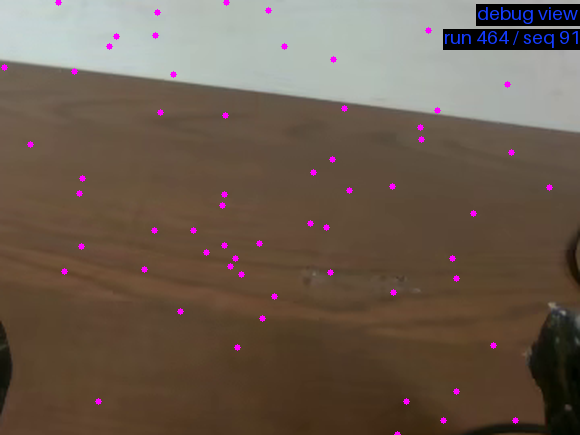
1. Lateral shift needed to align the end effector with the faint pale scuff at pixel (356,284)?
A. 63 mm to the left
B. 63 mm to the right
B
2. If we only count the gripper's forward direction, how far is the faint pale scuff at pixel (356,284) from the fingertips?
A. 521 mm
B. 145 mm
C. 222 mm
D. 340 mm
C
